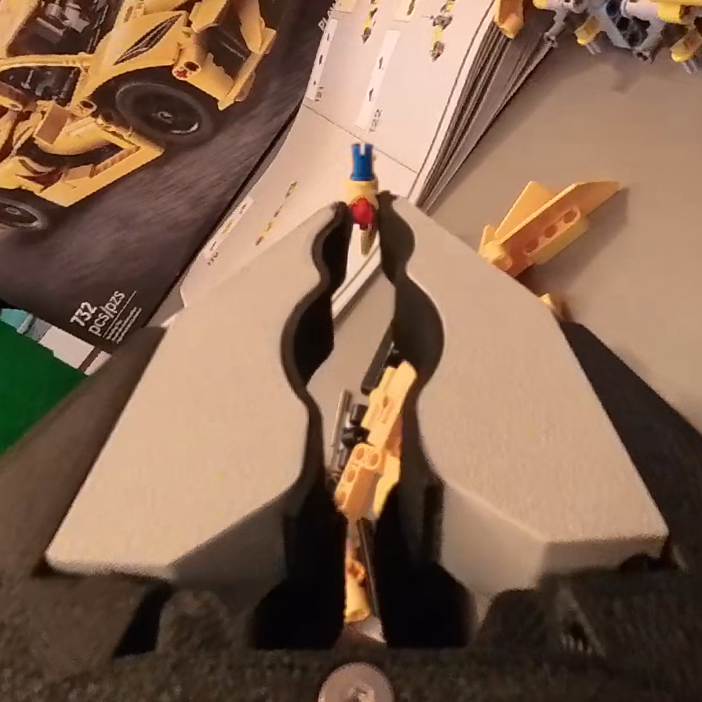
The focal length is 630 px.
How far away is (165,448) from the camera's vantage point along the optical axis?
0.259 feet

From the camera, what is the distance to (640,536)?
69 mm

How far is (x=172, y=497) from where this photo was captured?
7.4cm

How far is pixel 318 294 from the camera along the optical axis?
0.102 metres

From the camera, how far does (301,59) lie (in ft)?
1.428

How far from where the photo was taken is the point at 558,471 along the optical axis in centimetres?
7.5
